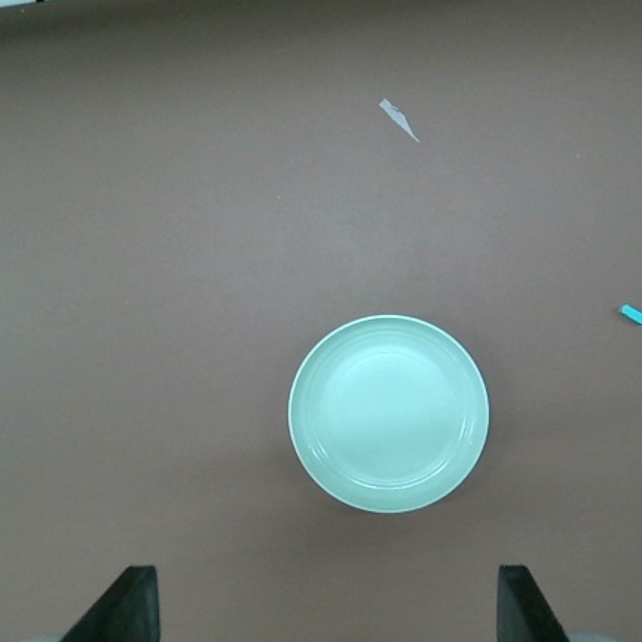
The distance from the fingertips to the green plate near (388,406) is 0.43 metres.
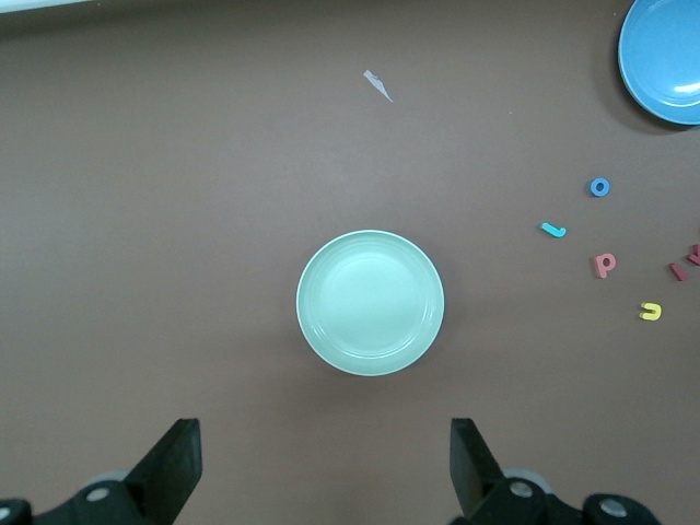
The distance from the fingertips to the green plate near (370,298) is 0.43 metres.
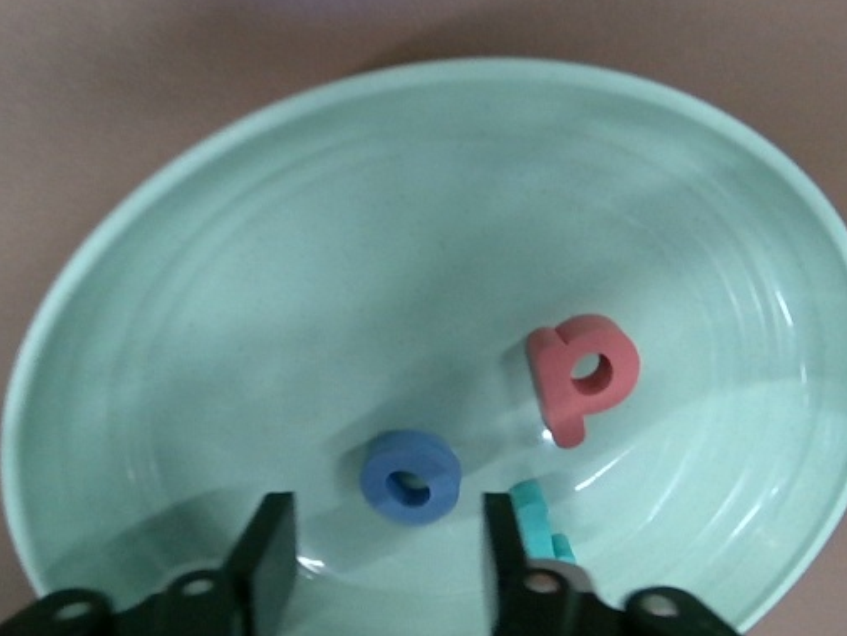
The distance from the fingertips to the pale green plate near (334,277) is 0.07 metres.
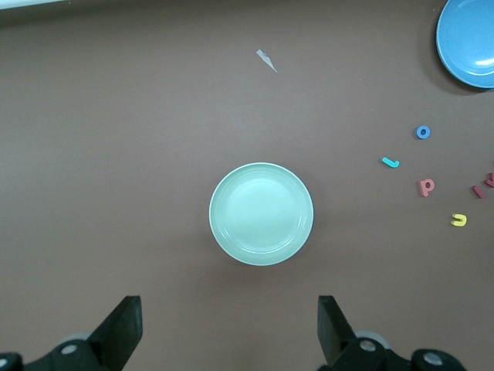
The distance from the fingertips to the green plate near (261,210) is 0.43 metres.
